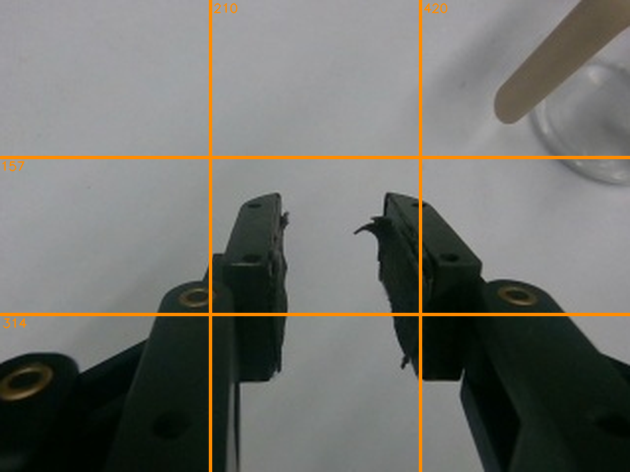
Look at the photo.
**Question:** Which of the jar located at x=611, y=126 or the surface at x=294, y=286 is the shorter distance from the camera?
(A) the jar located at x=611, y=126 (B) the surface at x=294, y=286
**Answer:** (B)

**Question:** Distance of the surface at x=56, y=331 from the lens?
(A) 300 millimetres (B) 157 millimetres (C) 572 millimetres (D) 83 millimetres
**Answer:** (B)

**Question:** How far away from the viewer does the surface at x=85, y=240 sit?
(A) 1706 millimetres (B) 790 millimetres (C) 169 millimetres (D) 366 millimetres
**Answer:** (C)

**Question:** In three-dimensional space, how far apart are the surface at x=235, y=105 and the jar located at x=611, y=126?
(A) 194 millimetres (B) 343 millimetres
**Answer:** (A)

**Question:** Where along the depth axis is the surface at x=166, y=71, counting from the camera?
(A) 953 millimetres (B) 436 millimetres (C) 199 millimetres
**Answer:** (C)

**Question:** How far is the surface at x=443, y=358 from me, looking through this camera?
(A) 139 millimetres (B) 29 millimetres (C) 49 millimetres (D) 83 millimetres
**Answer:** (D)

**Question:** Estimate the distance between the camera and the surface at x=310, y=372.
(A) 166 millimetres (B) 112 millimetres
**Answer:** (A)

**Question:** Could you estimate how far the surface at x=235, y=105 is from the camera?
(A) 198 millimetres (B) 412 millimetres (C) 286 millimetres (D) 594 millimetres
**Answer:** (A)

